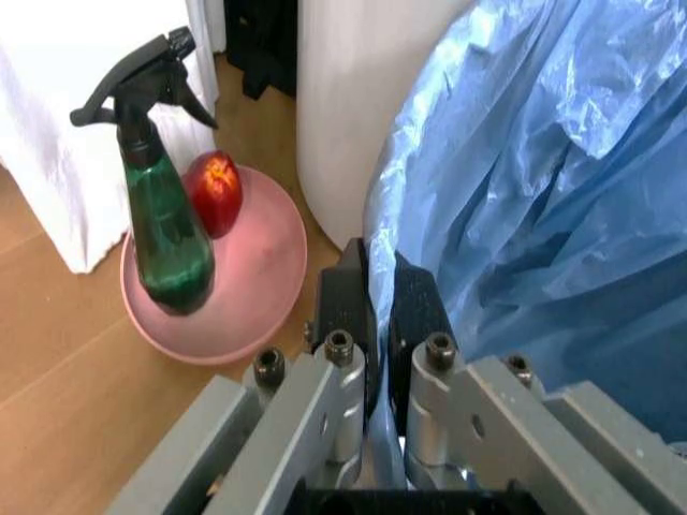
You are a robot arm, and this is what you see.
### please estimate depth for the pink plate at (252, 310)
41.3 centimeters

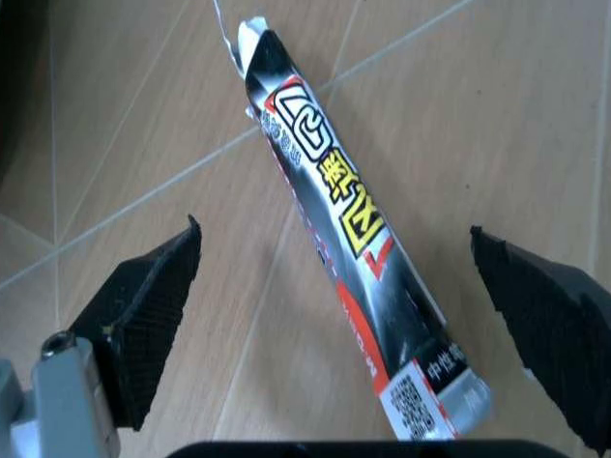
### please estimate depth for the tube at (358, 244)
13.6 centimeters

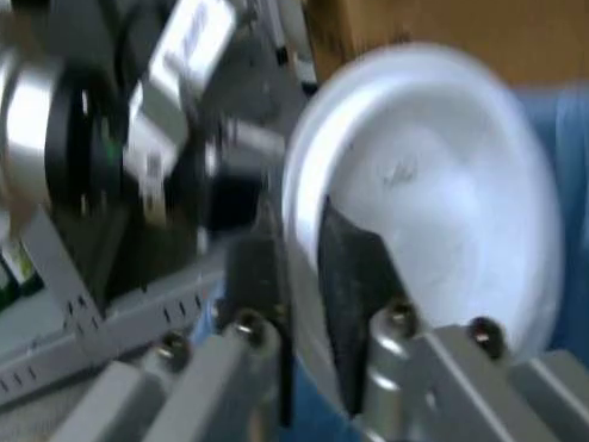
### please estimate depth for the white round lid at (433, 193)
16.2 centimeters

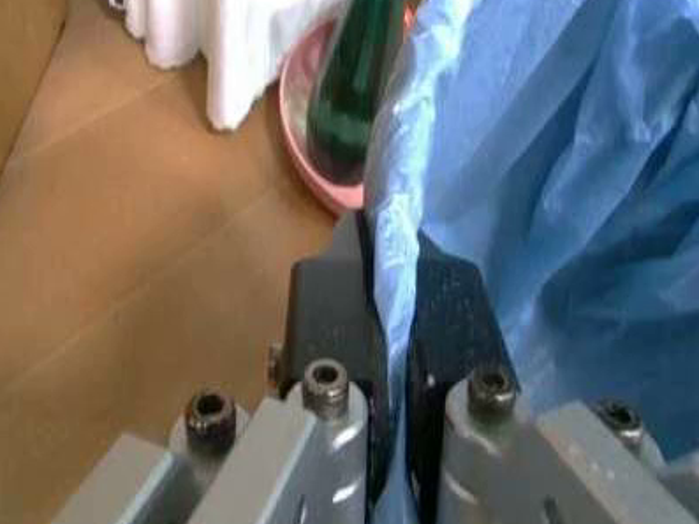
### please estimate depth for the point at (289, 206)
49.9 centimeters

